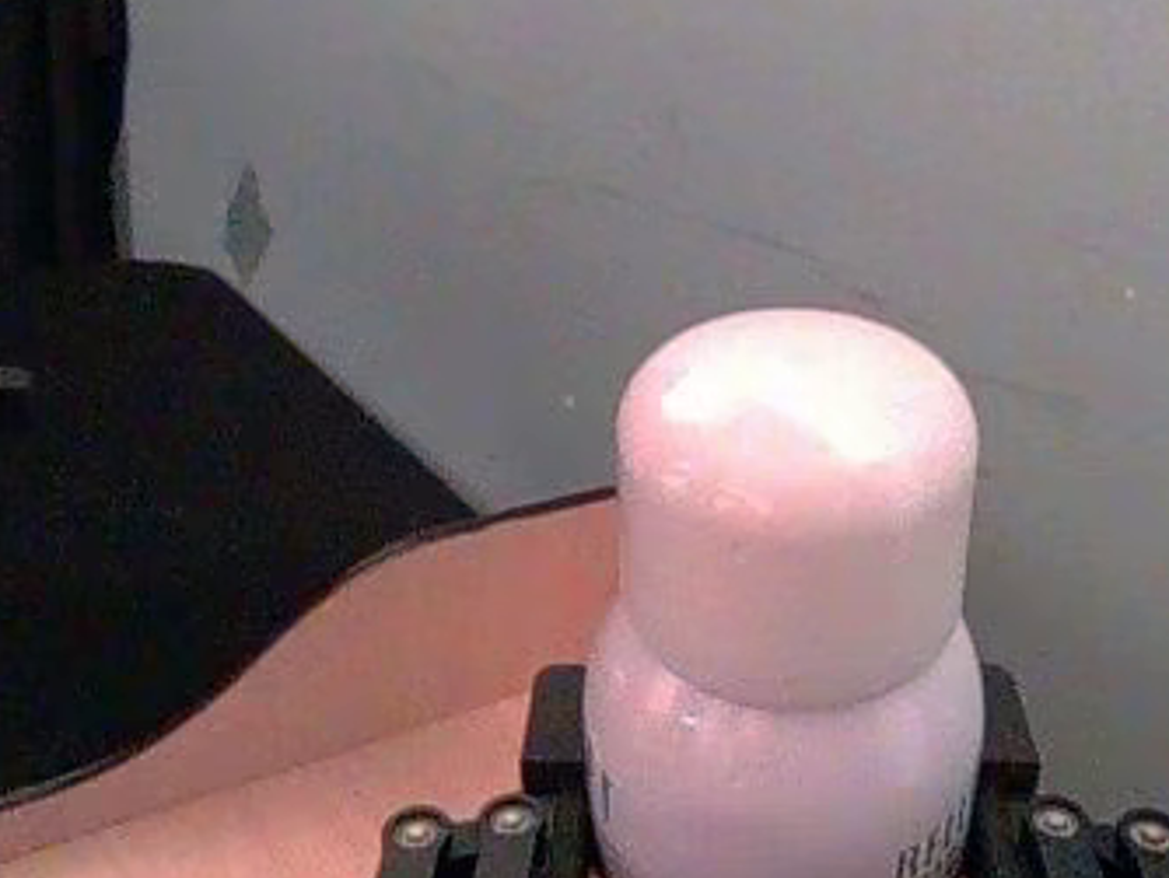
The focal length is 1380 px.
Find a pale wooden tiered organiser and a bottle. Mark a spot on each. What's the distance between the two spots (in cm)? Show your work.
Pale wooden tiered organiser: at (379, 704), depth ~ 34.3 cm
Bottle: at (782, 676), depth ~ 12.4 cm
Difference in the image plane ~ 11.3 cm
Depth difference = 34.3 - 12.4 = 21.9 cm
Total distance = sqrt(difference in the image plane**2 + depth difference**2) = sqrt(11.3**2 + 21.9**2) = 24.6 cm
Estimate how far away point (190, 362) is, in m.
0.734
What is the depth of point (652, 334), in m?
0.514
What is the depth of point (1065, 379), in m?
0.369
